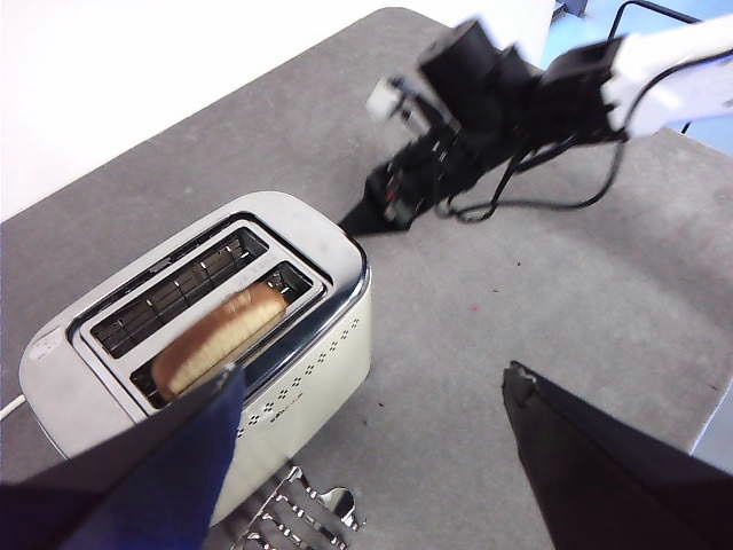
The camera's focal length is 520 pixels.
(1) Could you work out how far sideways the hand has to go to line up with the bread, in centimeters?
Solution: 10.2 centimeters left, more or less.
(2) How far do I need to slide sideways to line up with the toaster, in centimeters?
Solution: Estimate: 4.0 centimeters left.
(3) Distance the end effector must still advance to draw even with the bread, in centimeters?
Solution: Close to 19.0 centimeters.
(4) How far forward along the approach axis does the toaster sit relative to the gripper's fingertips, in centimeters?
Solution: 25.8 centimeters.
